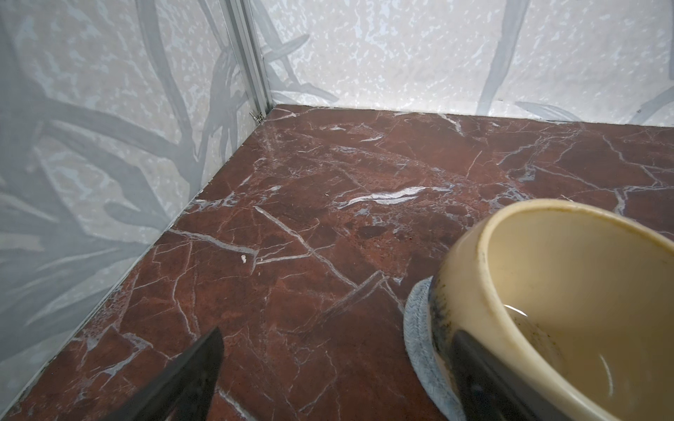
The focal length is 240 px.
Range to pixel (224, 185)? From the lens, pixel (224, 185) is about 0.289 m away.
Which of these is closer to the viewer: pixel (291, 61) or pixel (238, 192)? Of the two, pixel (291, 61) and pixel (238, 192), the one nearest the camera is pixel (238, 192).
whats closer to the camera pixel (409, 198) or pixel (435, 291) Of pixel (409, 198) and pixel (435, 291), the one in front from the camera's view is pixel (435, 291).
